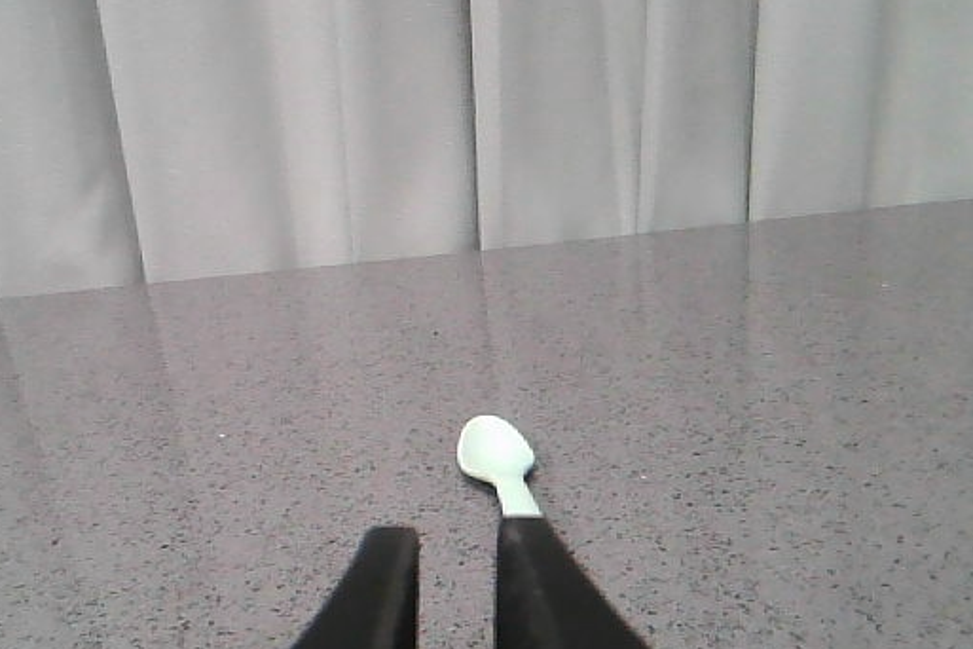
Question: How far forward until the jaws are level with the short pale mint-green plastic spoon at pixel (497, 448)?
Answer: 26.7 cm.

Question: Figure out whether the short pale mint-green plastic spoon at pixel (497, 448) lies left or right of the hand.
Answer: Right.

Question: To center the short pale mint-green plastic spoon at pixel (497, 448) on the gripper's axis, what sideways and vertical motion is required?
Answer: Right by 2.5 cm, then down by 12.2 cm.

